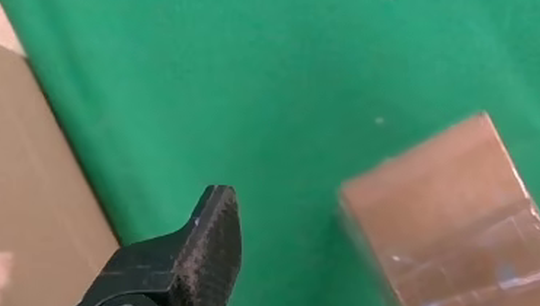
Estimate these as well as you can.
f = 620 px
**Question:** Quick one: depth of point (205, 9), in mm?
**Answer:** 284 millimetres

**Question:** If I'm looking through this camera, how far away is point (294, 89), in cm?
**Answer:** 28.1 centimetres

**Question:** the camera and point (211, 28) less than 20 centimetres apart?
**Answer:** no

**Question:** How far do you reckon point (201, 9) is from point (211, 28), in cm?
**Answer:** 0.9 centimetres

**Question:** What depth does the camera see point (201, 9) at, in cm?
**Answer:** 28.5 centimetres

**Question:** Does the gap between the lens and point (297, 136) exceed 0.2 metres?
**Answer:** yes

